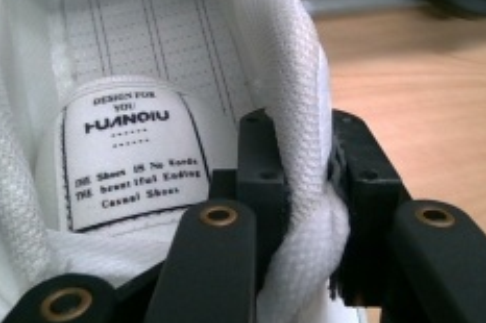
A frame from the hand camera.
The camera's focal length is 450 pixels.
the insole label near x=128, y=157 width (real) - 4 cm
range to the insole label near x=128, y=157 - 13 cm
